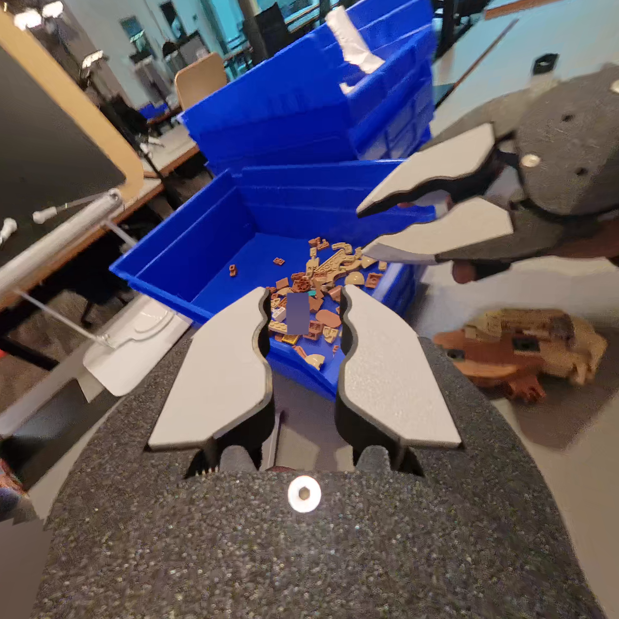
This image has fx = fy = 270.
What's the distance from my viewpoint to the grey tabletop at pixel column 597, row 498, in centimetres? A rough figure will do. Just the number.
17
Now determine: the open blue plastic bin at pixel column 180, row 245 or the spot at pixel column 436, row 53, which is farther from the camera?
spot at pixel column 436, row 53
Does the spot at pixel column 124, row 166 sit beyond the 80 centimetres mark from the camera?
no
Checking: how far is the spot at pixel column 475, row 7 from my camera right now, in centimetres? A rough figure will do. Just the number.
267
Camera distance of the spot at pixel column 9, row 230, in centimetres? A rough figure will do. Just the number.
32
which one closer to camera, the spot at pixel column 166, row 475 or the spot at pixel column 440, row 36?
spot at pixel column 166, row 475
does the camera sit more than 200 centimetres from the spot at pixel column 452, row 31
no
